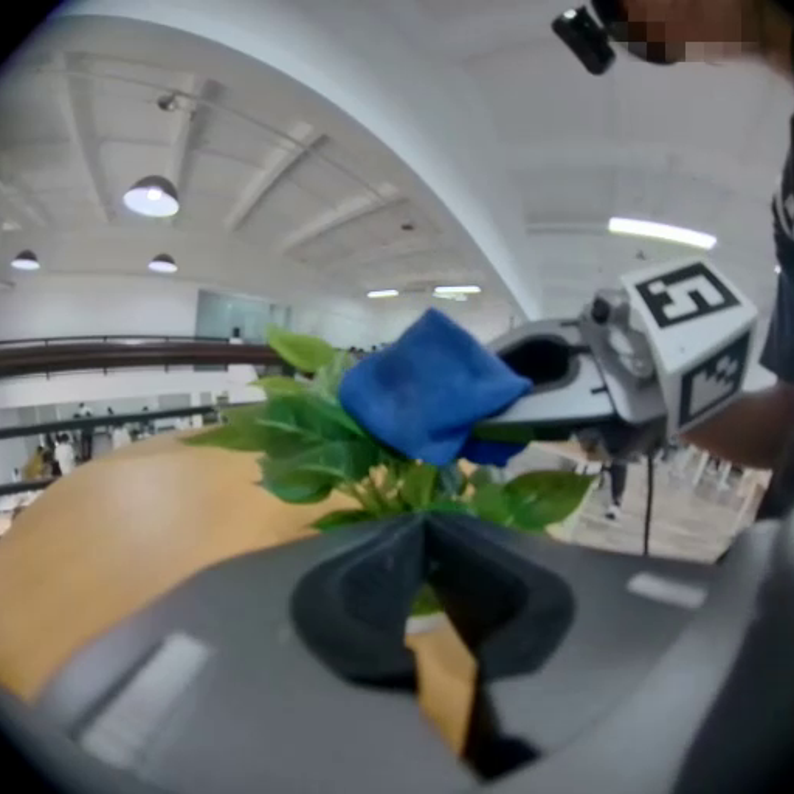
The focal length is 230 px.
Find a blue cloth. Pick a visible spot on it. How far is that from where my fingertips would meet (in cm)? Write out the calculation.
Where the fingertips would meet: at (437, 506), depth ~ 11.0 cm
Blue cloth: at (421, 396), depth ~ 12.8 cm
Forward = object depth - fingertip depth = 12.8 - 11.0 = 1.8 cm
Right of the fingertips ~ -0.8 cm
Down from the fingertips ~ -5.5 cm
Total distance = sqrt(forward**2 + right**2 + down**2) = sqrt(1.8**2 + (-0.8)**2 + (-5.5)**2) = 5.8 cm
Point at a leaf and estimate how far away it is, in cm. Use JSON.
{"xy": [310, 357], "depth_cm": 15.0}
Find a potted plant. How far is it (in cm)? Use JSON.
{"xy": [314, 450], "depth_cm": 13.7}
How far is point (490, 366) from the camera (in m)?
0.132
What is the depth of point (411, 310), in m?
6.325
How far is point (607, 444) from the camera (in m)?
0.126
